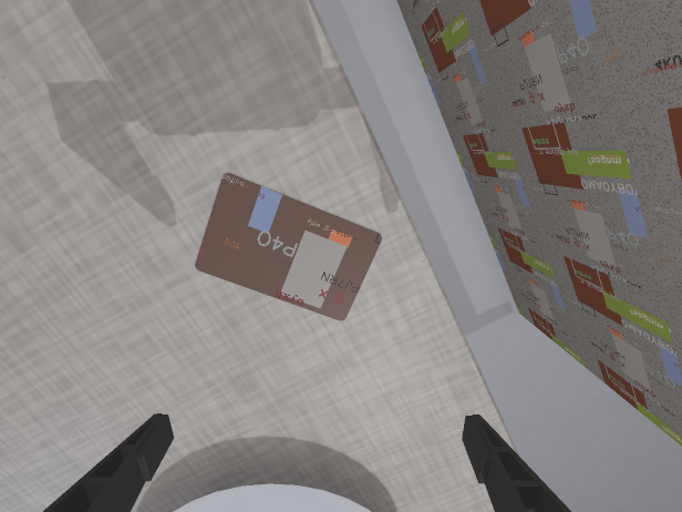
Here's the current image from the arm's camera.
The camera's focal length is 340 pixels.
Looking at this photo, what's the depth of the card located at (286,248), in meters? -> Depth: 0.177 m.
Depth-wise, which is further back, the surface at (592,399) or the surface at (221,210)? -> The surface at (592,399) is further away.
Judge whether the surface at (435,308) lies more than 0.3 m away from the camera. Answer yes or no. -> No.
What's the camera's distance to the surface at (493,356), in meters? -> About 1.236 m.
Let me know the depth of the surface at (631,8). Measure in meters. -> I'd estimate 0.359 m.
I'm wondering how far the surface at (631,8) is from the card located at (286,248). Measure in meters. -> approx 0.456 m
